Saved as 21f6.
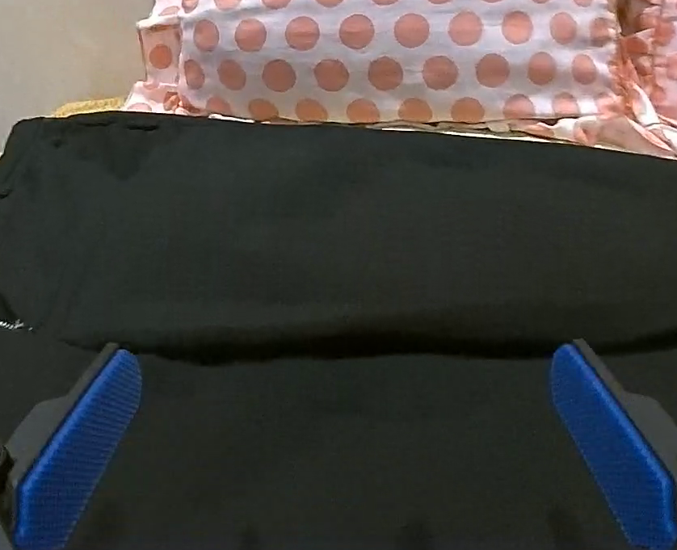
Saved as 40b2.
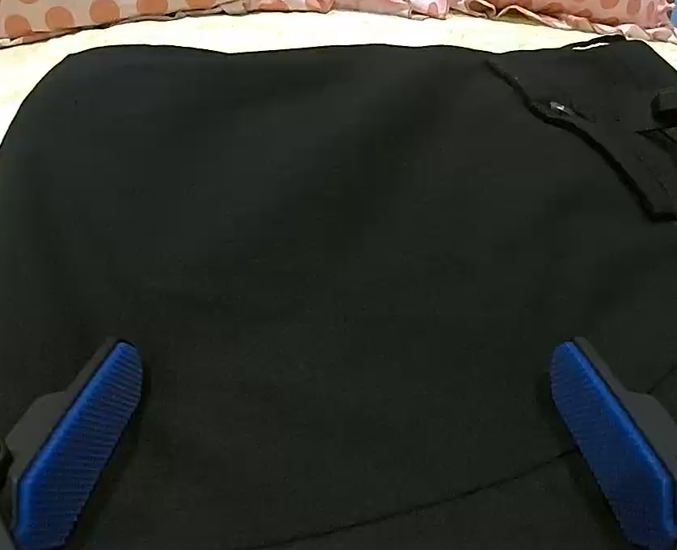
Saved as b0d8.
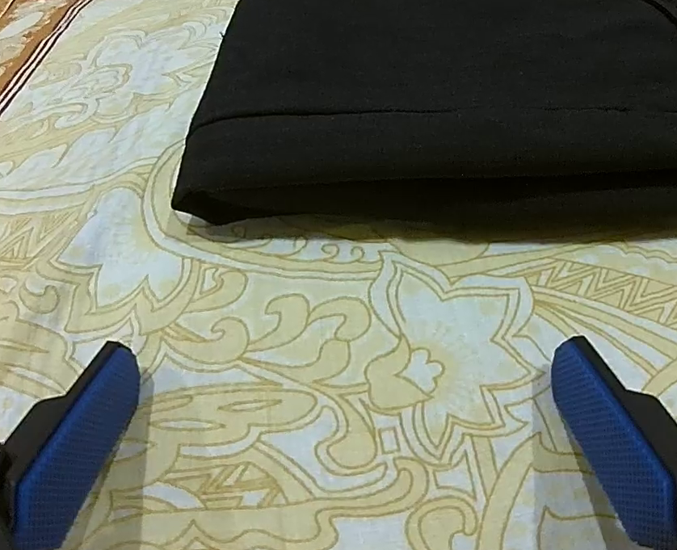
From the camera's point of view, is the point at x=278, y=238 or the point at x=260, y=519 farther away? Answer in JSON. {"result": "point at x=278, y=238"}
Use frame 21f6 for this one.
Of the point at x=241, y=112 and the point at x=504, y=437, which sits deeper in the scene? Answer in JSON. {"result": "point at x=241, y=112"}
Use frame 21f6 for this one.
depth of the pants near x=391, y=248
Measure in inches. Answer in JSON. {"result_in": 10.0}
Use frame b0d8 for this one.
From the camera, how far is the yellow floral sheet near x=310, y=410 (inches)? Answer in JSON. {"result_in": 4.2}
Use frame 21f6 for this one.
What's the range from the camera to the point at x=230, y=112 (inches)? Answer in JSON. {"result_in": 17.2}
